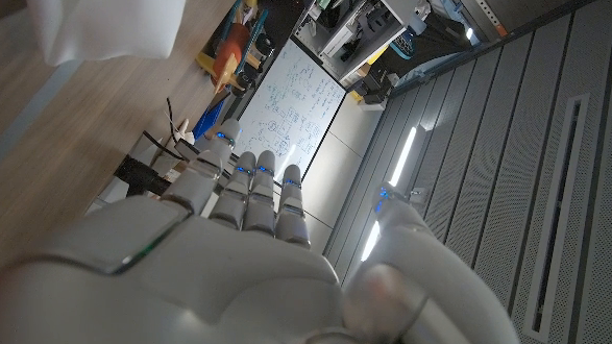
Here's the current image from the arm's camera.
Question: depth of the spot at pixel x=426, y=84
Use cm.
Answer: 220.7 cm, roughly.

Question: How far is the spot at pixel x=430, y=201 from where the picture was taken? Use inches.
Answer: The camera is 65.5 in from the spot at pixel x=430, y=201.

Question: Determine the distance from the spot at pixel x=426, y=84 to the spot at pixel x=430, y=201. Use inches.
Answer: I'd say 44.7 in.

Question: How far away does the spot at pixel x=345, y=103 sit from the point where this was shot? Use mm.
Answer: It's 2399 mm away.

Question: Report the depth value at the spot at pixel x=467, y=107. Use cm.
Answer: 173.7 cm or so.

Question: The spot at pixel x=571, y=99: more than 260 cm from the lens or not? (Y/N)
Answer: N

